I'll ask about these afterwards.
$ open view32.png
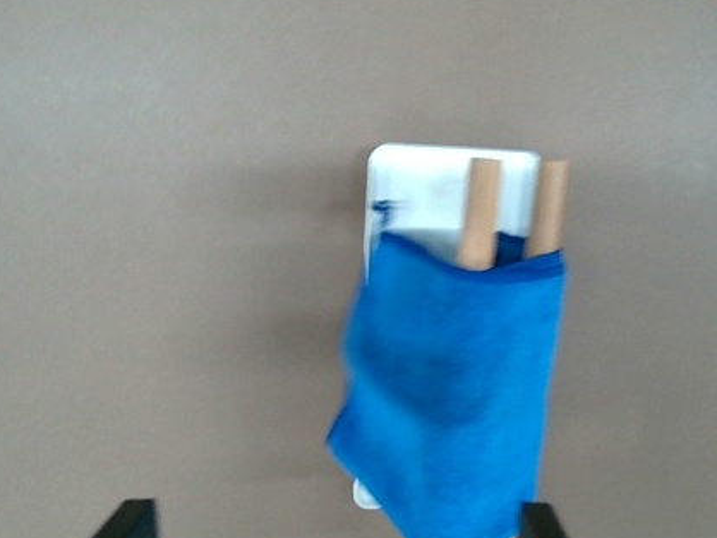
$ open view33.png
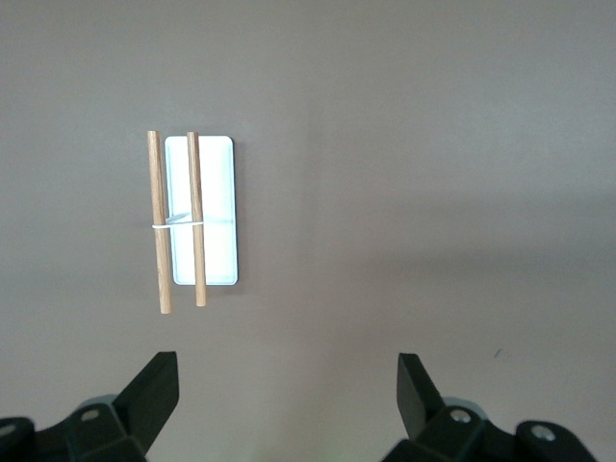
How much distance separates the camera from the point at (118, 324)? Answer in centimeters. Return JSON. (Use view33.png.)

{"estimate_cm": 64.1}

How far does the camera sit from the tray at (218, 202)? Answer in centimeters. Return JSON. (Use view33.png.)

{"estimate_cm": 59.3}

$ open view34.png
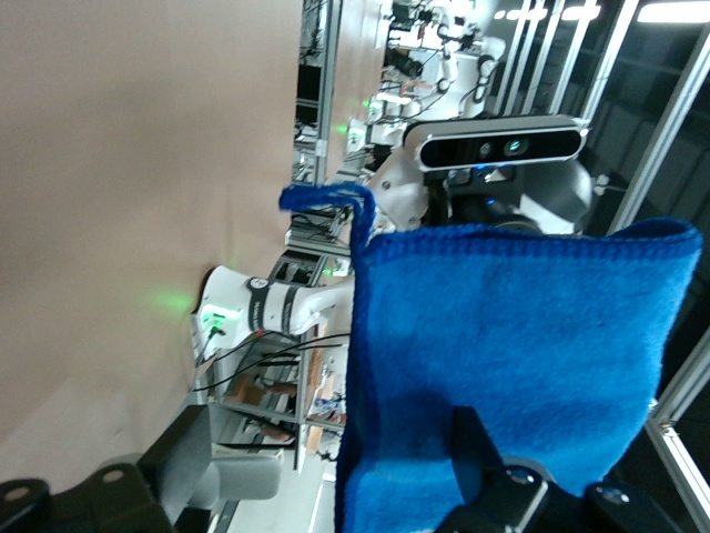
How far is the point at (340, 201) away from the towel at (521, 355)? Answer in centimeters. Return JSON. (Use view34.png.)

{"estimate_cm": 8.0}

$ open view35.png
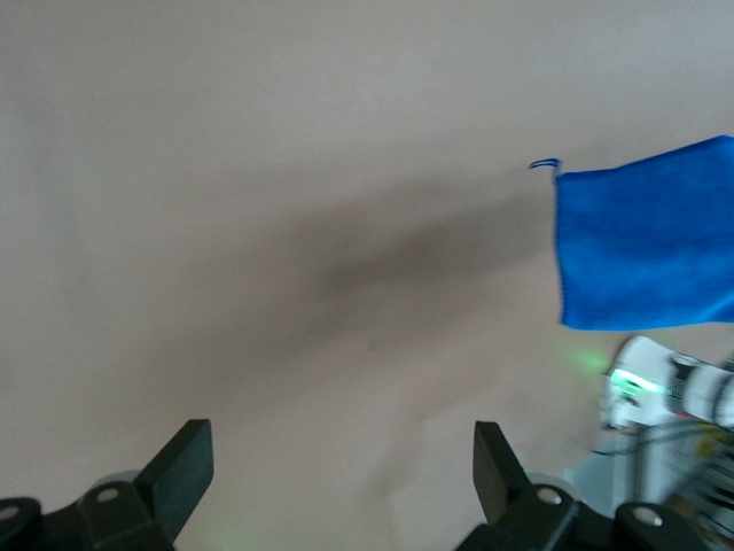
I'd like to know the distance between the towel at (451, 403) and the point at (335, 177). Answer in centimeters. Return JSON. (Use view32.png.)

{"estimate_cm": 16.9}

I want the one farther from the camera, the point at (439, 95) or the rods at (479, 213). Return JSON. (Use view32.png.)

{"estimate": "point at (439, 95)"}

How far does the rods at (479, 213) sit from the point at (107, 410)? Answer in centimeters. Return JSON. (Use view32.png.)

{"estimate_cm": 27.1}

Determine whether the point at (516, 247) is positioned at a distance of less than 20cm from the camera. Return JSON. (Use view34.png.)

{"estimate": true}

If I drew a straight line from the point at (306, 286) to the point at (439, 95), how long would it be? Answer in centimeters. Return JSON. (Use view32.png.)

{"estimate_cm": 14.4}

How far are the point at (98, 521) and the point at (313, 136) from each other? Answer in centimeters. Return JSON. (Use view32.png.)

{"estimate_cm": 28.7}

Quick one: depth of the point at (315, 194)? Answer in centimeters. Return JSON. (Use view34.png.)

{"estimate_cm": 14.5}

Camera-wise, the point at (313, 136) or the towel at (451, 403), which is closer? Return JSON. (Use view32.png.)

{"estimate": "towel at (451, 403)"}

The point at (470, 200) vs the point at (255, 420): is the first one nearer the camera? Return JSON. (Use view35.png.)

{"estimate": false}

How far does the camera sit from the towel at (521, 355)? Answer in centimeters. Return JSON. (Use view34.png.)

{"estimate_cm": 14.5}

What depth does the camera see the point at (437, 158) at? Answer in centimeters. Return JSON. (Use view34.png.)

{"estimate_cm": 21.7}

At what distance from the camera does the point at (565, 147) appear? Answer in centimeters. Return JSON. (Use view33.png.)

{"estimate_cm": 57.8}

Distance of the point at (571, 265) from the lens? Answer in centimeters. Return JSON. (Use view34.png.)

{"estimate_cm": 13.5}

